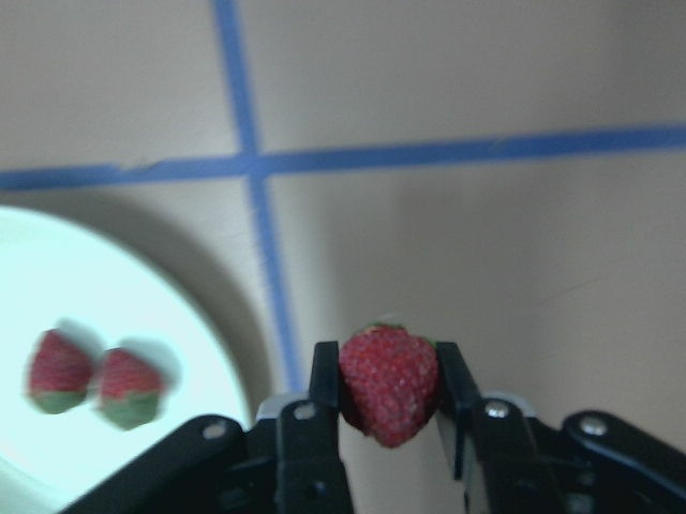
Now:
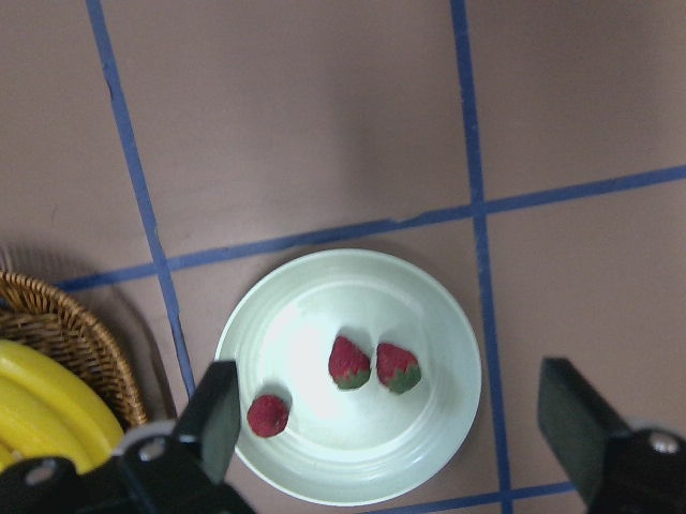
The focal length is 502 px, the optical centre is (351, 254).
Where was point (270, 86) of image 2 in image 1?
out of view
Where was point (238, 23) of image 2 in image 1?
out of view
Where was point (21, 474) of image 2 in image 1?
on the gripper
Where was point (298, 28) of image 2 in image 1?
out of view
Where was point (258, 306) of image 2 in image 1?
out of view
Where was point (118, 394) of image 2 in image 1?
out of view
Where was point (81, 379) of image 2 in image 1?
out of view
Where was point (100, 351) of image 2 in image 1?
out of view
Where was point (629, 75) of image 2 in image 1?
out of view
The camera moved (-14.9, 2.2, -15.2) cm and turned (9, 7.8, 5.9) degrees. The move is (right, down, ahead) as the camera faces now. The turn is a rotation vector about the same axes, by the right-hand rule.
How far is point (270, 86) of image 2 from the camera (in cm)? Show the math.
Same point in image 1: out of view, so can't triangulate
Estimated depth ≈ 34.1 cm
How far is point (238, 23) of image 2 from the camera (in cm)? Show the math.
Same point in image 1: out of view, so can't triangulate
Estimated depth ≈ 33.1 cm
